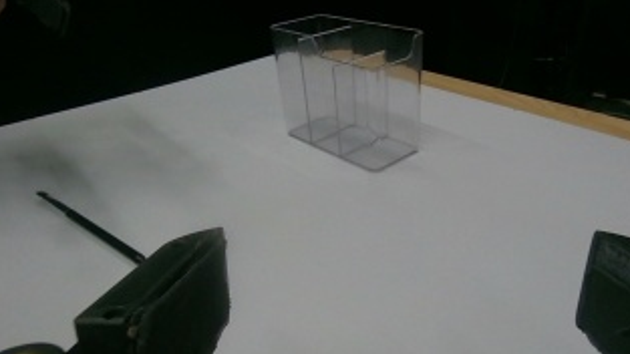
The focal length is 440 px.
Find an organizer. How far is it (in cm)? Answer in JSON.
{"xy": [323, 77], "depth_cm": 36.0}
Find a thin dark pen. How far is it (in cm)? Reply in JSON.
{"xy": [83, 222], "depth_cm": 32.7}
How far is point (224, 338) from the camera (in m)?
0.234
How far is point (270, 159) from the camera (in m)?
0.396
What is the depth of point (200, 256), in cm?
8.2
